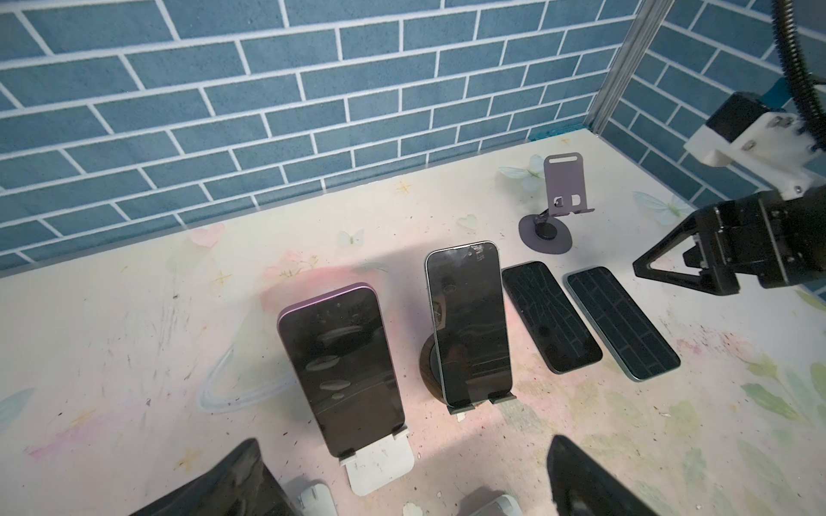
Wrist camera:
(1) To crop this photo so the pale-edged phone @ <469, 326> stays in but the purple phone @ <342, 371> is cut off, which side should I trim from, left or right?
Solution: left
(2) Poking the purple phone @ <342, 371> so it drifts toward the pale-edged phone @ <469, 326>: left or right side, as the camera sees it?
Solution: left
